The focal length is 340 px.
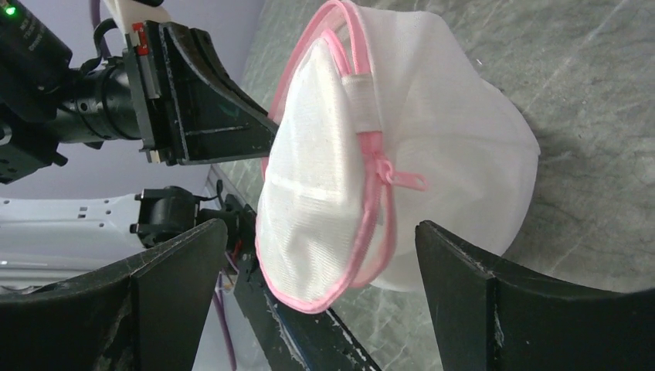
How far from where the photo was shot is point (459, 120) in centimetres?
15.3

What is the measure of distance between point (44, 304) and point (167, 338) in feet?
0.15

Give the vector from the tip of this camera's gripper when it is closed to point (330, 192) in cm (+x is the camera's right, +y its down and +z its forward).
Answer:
(0.5, -1.5, -0.9)

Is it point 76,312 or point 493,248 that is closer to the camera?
point 76,312

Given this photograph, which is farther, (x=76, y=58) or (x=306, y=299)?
(x=76, y=58)

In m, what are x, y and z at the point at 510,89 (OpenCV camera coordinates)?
(0.116, -0.062, 0.218)

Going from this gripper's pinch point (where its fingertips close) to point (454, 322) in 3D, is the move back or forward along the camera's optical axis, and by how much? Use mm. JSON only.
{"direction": "back", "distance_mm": 48}

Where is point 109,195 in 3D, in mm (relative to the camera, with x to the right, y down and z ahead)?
(-472, 23, 699)

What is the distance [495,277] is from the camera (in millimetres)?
79

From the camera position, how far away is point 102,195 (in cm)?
69.2

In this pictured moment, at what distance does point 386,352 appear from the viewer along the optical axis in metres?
0.26

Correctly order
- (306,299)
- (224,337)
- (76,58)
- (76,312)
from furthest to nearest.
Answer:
(76,58)
(224,337)
(306,299)
(76,312)

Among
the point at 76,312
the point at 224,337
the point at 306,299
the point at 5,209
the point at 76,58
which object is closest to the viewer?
the point at 76,312

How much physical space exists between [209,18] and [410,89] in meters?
0.69

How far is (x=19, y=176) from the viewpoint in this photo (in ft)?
0.95

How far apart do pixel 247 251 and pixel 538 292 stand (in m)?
0.47

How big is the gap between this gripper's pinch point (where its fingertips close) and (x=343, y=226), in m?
0.01

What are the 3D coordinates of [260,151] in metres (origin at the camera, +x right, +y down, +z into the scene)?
(-0.056, -0.024, 0.255)

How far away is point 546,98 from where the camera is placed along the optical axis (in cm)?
19.7

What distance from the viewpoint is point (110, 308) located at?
0.237 ft

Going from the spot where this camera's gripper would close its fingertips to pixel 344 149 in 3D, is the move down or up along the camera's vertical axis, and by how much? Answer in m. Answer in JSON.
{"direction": "up", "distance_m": 0.032}

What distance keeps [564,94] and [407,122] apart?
114 mm

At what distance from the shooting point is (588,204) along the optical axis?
170 millimetres

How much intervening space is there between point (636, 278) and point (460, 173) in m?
0.09

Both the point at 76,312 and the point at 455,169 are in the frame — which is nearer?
the point at 76,312

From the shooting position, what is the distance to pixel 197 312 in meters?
0.12

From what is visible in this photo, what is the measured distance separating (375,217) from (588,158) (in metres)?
0.13
